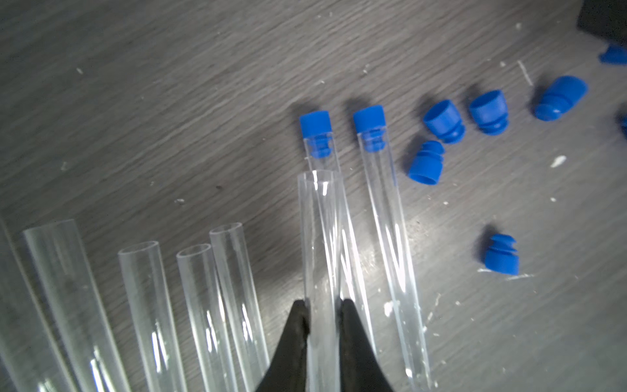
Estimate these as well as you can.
Please tell me the depth of the surface at column 86, row 341 as seen from the camera. 0.116 m
distance camera the surface at column 126, row 68 0.103 m
Please report the distance between the lens and the surface at column 440, row 105. 0.116 m
Estimate how far the surface at column 126, row 68 lies from the surface at column 86, row 341 in the physical scene. 0.130 m
Estimate depth: the surface at column 110, row 212. 0.110 m
How far is the surface at column 493, row 51 from me, looking through this camera? 0.123 m
